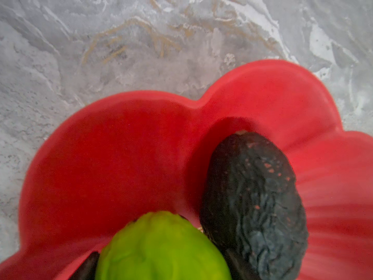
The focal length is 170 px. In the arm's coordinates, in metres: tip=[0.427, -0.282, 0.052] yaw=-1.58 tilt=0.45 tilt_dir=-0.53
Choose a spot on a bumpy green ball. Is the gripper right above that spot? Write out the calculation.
Bumpy green ball: pixel (160, 263)
Where the gripper would land: (148, 229)
Gap right in the picture ≈ -0.005 m (measured parallel to the ground, though from here the point appears right of the landing spot)
Gap up in the picture ≈ 0.014 m (measured parallel to the ground, though from here the point appears below the landing spot)
Picture right, in the arm's axes = (cos(yaw), sin(yaw)) = (cos(-1.58), sin(-1.58)) = (-0.009, -1.000)
Picture up, in the arm's axes = (-sin(yaw), cos(yaw)) = (1.000, -0.009)
Move = gap right * picture right + gap up * picture up = -0.005 * (-0.009, -1.000) + 0.014 * (1.000, -0.009) = (0.014, 0.005) m
New position = tip + move = (0.427, -0.282) + (0.014, 0.005) = (0.441, -0.277) m
Length of the move = sqrt(0.014^2 + 0.005^2) = 0.015 m
Lined up (within 0.02 m)? 0.015 < 0.02, so yes
